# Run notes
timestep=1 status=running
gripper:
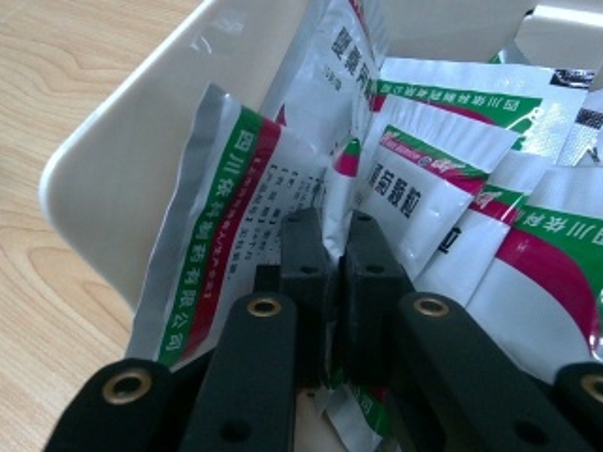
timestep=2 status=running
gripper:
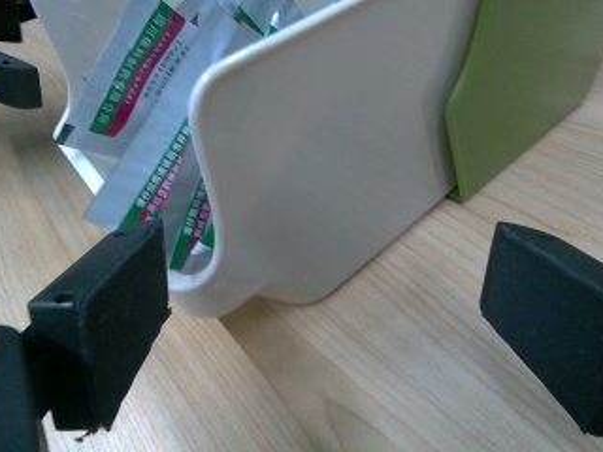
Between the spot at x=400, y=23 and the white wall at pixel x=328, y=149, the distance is 38 millimetres.
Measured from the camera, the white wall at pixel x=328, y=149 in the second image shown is 119 millimetres away.
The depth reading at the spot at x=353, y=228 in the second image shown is 155 millimetres.
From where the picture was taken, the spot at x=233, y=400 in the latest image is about 147 millimetres away.
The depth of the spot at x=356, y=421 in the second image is 139 millimetres.
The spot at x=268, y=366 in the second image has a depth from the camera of 154 millimetres.
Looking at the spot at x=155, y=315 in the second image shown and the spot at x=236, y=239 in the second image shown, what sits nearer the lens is the spot at x=155, y=315 in the second image shown.
